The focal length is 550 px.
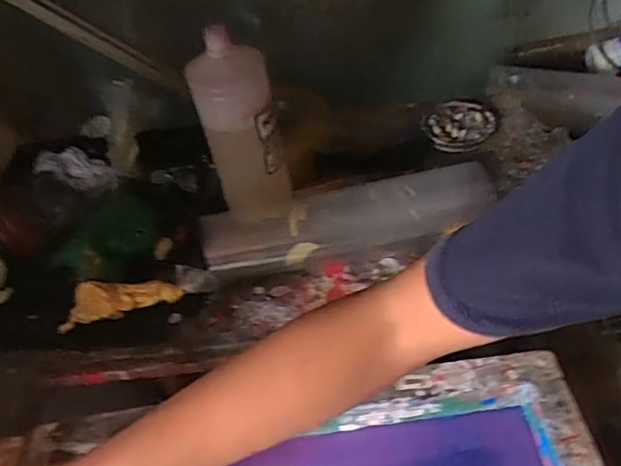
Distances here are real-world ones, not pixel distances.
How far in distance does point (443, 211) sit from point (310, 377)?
30.6 centimetres

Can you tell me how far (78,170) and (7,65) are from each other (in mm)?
189

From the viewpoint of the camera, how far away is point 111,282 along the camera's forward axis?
61.8 cm

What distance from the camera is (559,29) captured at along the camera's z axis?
102.1 cm

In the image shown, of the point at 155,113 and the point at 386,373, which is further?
the point at 155,113

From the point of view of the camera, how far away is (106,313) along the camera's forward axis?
596 millimetres

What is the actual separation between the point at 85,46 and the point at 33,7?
0.08 m

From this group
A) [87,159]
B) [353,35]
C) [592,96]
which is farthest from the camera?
[353,35]

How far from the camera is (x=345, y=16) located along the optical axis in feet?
3.40

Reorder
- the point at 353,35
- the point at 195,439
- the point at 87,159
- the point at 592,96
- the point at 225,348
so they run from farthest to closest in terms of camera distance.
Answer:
the point at 353,35 > the point at 592,96 > the point at 87,159 > the point at 225,348 > the point at 195,439

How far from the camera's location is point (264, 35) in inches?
36.23

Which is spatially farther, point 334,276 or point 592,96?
point 592,96

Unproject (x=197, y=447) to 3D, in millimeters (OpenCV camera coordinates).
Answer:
(-70, 133, 349)

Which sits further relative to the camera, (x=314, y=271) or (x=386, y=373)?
(x=314, y=271)

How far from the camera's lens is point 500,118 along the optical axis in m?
0.75

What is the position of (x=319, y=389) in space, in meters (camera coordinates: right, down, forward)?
(0.006, 0.103, 0.364)

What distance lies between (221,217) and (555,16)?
762 mm

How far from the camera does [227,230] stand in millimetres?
613

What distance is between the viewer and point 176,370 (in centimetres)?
58.2

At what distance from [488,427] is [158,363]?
1.083 ft

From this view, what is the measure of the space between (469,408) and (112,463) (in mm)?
291

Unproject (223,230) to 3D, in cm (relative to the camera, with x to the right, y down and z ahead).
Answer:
(-9.5, -0.3, 61.2)

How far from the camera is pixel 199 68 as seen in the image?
0.55 m
